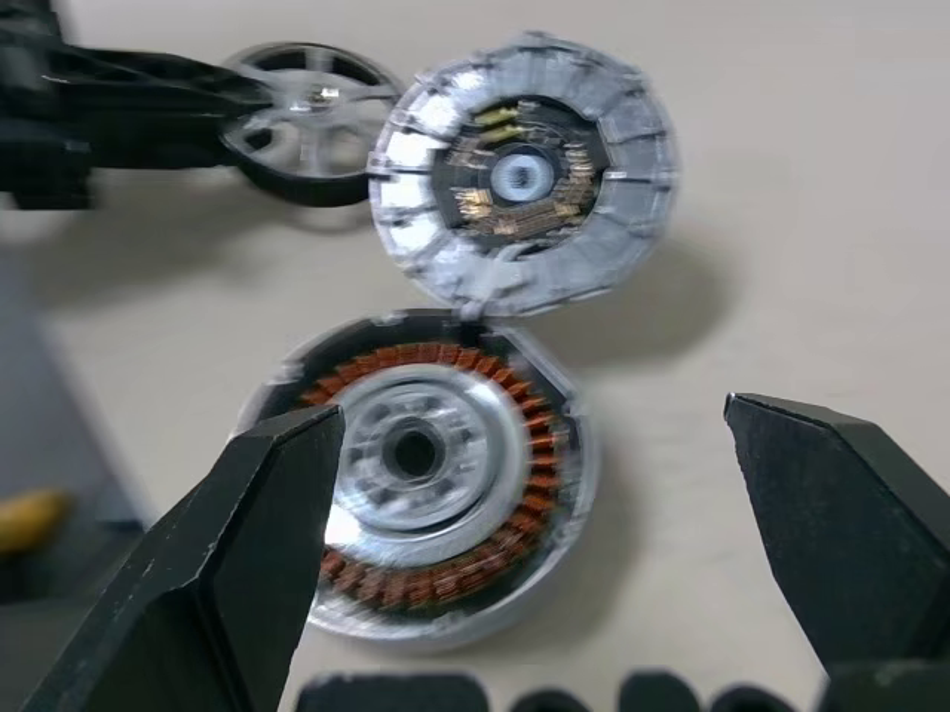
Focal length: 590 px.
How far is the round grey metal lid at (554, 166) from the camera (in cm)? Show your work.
Actual span ≈ 9.4 cm
Edges: (382, 235), (667, 122)
Apparent span = √((667 - 382)² + (235 - 122)²) = 307 px
Distance = focal length · actual span / apparent span = 590 · 9.4 / 307 = 18.1 cm
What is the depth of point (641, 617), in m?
0.148
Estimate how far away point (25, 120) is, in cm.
18.6
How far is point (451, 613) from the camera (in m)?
0.130
